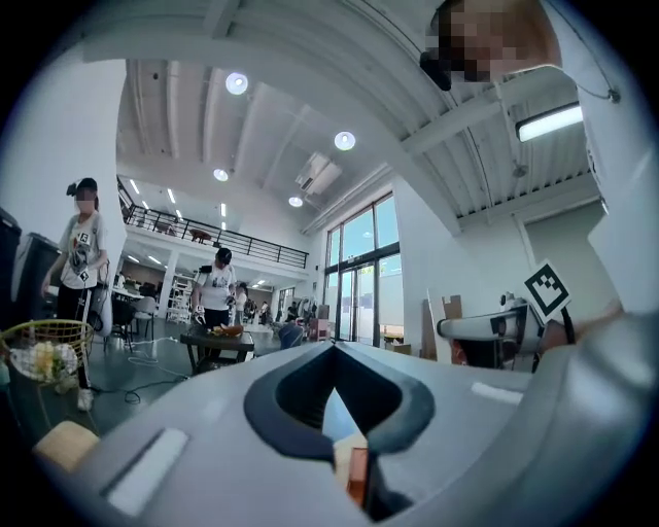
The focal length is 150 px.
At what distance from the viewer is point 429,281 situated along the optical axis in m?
2.64

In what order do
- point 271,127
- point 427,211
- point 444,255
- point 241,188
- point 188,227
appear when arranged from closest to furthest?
point 444,255, point 427,211, point 271,127, point 188,227, point 241,188

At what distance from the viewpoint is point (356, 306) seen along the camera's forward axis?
443.2 centimetres

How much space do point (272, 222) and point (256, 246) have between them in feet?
4.20

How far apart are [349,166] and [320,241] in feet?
10.07

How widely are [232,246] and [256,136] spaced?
13.120 feet

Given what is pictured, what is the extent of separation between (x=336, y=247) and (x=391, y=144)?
188.88 inches

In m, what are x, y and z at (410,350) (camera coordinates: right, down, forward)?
(1.381, 1.491, 2.363)

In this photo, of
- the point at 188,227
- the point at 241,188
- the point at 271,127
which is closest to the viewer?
the point at 271,127

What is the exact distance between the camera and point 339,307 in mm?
5015

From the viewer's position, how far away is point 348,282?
4.93 m

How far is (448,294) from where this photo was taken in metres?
2.31

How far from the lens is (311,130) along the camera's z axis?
143.36 inches

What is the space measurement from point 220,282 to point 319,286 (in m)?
4.29

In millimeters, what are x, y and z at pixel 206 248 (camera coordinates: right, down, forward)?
(-4308, -587, 4524)

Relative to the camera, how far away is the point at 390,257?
12.606ft

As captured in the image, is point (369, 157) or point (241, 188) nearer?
point (369, 157)

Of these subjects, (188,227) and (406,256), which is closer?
(406,256)

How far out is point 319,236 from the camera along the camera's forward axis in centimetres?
652.7

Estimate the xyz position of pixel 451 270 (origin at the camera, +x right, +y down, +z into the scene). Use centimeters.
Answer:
(211.3, 8.2, 234.8)

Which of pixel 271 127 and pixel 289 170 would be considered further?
pixel 289 170

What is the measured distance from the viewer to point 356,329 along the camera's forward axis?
422.7 centimetres

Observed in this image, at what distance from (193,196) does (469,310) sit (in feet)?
28.83
